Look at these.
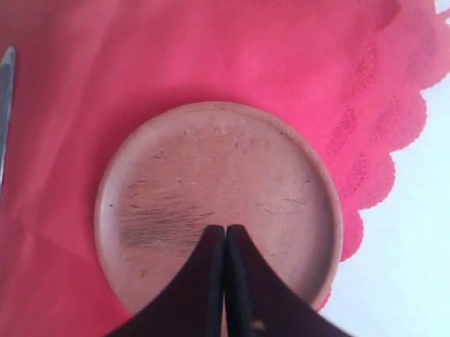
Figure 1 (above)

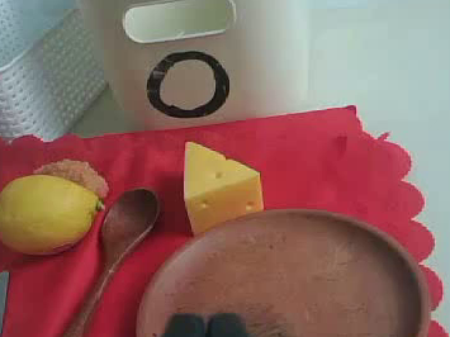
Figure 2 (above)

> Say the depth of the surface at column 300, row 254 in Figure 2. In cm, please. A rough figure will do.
36 centimetres.
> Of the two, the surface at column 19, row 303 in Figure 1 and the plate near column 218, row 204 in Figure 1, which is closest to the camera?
The plate near column 218, row 204 in Figure 1.
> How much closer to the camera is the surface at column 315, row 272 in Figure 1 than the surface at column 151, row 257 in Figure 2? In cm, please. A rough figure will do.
19 centimetres.
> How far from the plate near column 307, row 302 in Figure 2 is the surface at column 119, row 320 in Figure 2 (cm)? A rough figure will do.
11 centimetres.
